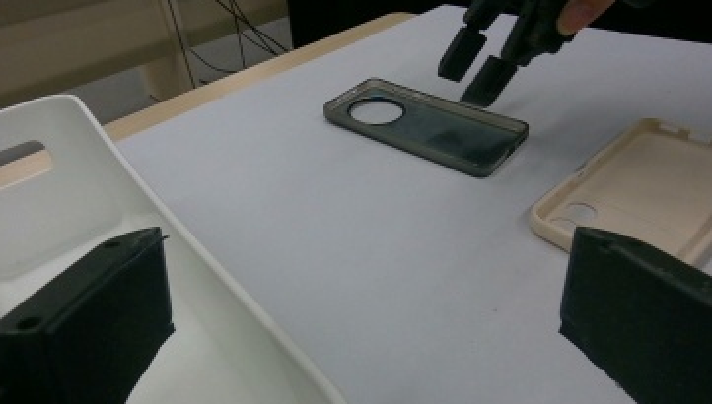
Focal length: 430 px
Query: What's the depth of the beige case at pixel (645, 184) in this frame? (in centimetres)
Result: ~30.2 centimeters.
Query: What's the distance to the dark case at pixel (427, 125) from the camera position? (in centimetres)
Result: ~37.9 centimeters.
Query: At what distance from the camera does the spot at (196, 81) appear? (in centimetres)
Result: ~170.0 centimeters.
Query: Could you estimate how far the spot at (511, 52) is from the camera? (in centimetres)
Result: ~28.9 centimeters.
Query: Of the spot at (478, 225) and the spot at (551, 290), which one is farther from the camera?
Result: The spot at (478, 225).
Query: What depth would a depth sensor at the camera report for the spot at (48, 58)? (in centimetres)
Result: ~133.5 centimeters.
